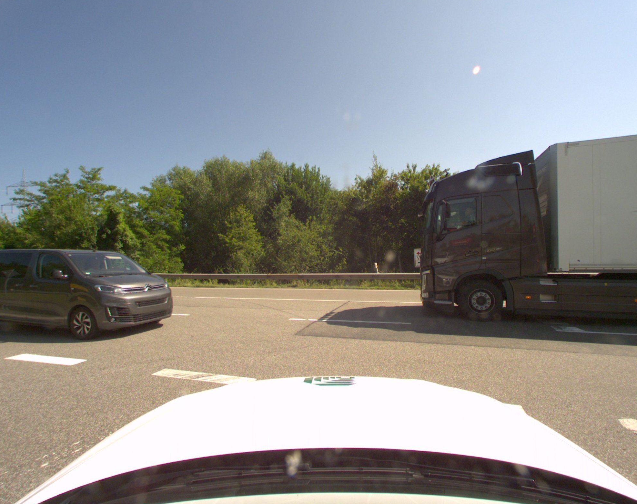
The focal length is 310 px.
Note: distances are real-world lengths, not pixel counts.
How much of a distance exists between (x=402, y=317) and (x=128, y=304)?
255 inches

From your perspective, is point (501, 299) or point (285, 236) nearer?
point (501, 299)

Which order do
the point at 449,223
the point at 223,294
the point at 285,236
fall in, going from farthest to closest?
the point at 285,236 → the point at 223,294 → the point at 449,223

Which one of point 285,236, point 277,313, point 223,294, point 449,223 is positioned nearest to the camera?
point 449,223

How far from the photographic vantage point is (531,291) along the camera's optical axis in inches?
275

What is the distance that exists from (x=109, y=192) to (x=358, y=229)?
31139mm

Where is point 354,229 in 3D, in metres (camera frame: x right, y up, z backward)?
(2.39, 1.46, -20.62)

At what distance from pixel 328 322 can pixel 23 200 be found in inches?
1691

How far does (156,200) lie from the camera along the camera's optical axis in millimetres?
31483

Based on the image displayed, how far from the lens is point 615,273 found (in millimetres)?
7414

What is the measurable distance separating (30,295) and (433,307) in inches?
358

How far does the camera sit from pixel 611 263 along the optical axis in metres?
6.53

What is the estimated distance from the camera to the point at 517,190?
714 centimetres

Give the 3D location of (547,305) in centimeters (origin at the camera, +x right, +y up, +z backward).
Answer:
(514, -118, -688)

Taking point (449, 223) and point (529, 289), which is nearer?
point (529, 289)

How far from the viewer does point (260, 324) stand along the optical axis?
7.51m

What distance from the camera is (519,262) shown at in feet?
23.2

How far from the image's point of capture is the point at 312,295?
42.6 feet

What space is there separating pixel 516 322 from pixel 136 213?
121 ft

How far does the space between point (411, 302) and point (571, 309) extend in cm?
444

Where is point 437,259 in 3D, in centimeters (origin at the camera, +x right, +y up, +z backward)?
(295, -20, -766)

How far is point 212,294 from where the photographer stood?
14.1 metres

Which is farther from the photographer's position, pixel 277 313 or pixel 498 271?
pixel 277 313
